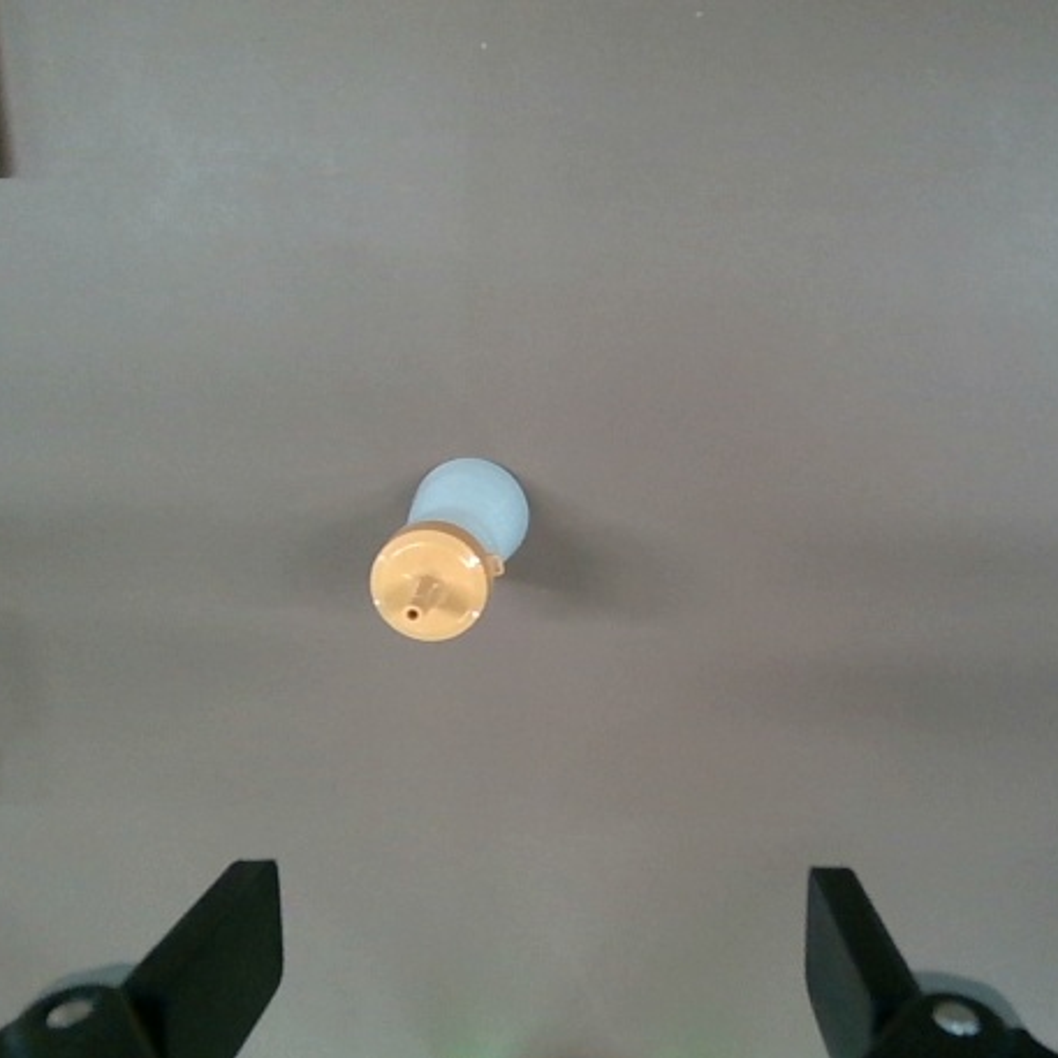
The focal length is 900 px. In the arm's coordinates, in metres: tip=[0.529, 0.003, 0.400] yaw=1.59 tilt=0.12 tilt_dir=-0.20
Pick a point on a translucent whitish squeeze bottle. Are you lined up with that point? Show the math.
Translucent whitish squeeze bottle: pixel (436, 568)
Where the gripper would land: (602, 503)
Gap right in the picture ≈ -0.070 m
Gap up in the picture ≈ -0.001 m
Picture right, in the arm's axes = (cos(yaw), sin(yaw)) = (cos(1.59), sin(1.59)) = (-0.019, 1.000)
Picture up, in the arm's axes = (-sin(yaw), cos(yaw)) = (-1.000, -0.019)
Move = gap right × picture right + gap up × picture up = -0.070 × (-0.019, 1.000) + (-0.001) × (-1.000, -0.019) = (0.002, -0.070) m
Target = tip + move = (0.529, 0.003) + (0.002, -0.070) = (0.531, -0.067) m
Length of the move = √(0.002² + (-0.070)²) = 0.070 m
Lined up (within 0.02 m)? 0.070 ≥ 0.02, so no
